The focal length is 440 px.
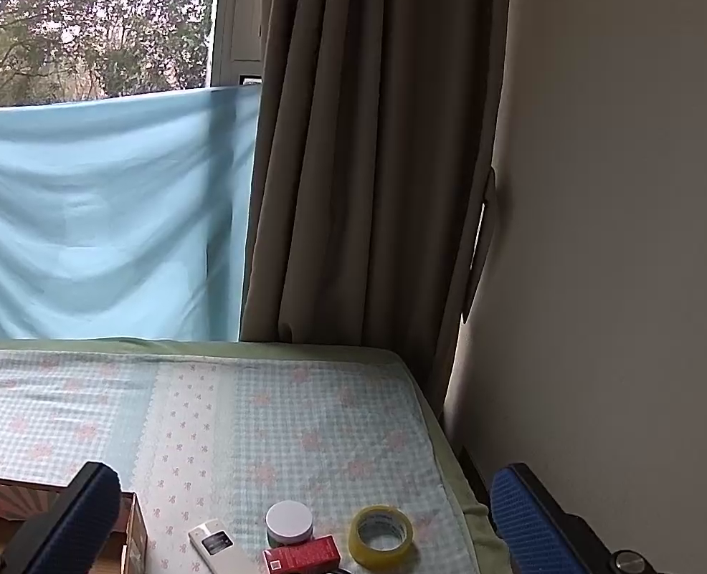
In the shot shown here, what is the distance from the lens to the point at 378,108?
2.978 ft

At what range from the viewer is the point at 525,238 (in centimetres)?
87.9

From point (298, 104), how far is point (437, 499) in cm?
81.6

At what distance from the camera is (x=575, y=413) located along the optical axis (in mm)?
696

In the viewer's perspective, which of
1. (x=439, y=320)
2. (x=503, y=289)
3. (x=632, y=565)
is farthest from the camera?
(x=439, y=320)

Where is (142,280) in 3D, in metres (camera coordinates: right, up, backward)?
(-0.599, 0.030, -1.146)

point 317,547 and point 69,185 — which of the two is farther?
point 69,185

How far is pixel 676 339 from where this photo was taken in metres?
0.507

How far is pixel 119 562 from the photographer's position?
0.446 metres

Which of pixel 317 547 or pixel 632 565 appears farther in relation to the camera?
pixel 317 547

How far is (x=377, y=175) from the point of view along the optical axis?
3.191 ft

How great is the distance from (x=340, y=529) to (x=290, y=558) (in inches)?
4.63

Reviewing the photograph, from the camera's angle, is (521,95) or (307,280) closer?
(521,95)

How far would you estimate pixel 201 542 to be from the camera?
1.703 feet

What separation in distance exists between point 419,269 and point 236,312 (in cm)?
54.3

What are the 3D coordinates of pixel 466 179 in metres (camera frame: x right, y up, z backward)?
(0.259, 0.248, -0.957)

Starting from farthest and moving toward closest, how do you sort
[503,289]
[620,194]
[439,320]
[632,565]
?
[439,320] > [503,289] > [620,194] > [632,565]

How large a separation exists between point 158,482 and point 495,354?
0.766 m

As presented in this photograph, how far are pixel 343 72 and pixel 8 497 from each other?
1.006 metres

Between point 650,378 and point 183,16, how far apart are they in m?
1.277

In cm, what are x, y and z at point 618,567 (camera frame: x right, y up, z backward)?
(5.8, -5.5, -6.5)

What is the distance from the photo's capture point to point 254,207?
38.63 inches

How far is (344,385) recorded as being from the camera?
0.949m
